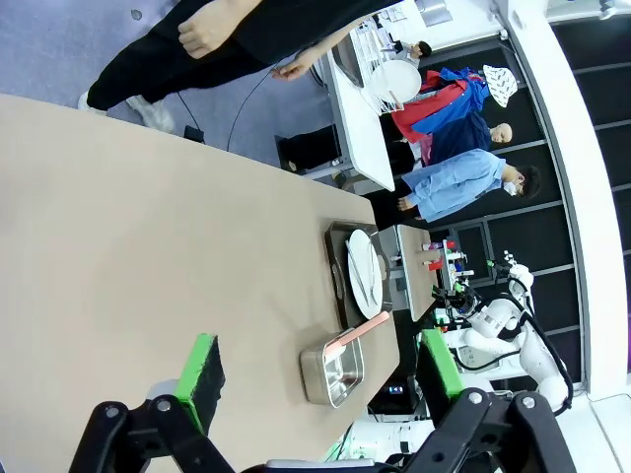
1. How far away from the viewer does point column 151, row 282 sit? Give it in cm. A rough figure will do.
around 39 cm
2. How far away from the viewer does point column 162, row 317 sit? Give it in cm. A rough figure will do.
around 39 cm
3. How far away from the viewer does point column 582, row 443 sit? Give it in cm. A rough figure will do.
around 248 cm
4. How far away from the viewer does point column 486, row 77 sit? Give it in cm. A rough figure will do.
around 191 cm
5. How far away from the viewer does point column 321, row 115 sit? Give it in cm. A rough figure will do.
around 335 cm
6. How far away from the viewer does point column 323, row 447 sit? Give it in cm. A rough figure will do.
around 64 cm
